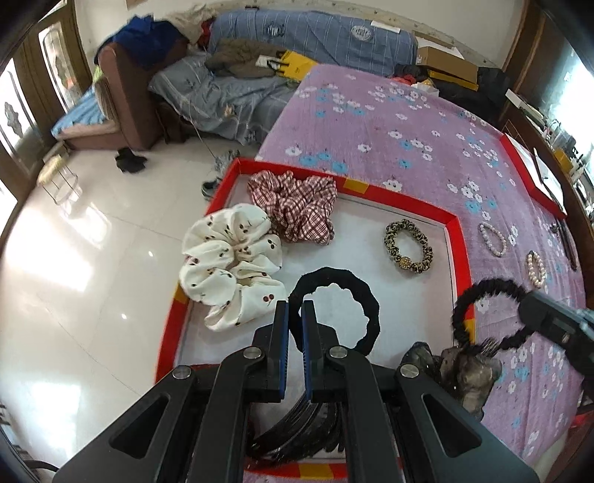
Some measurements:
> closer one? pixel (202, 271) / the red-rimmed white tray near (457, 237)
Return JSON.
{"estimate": "pixel (202, 271)"}
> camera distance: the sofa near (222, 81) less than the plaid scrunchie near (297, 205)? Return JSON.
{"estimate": false}
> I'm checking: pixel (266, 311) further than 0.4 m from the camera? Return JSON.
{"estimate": false}
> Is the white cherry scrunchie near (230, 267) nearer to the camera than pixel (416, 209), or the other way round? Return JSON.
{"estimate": "white cherry scrunchie near (230, 267)"}
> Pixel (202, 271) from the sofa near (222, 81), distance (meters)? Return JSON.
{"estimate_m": 1.424}
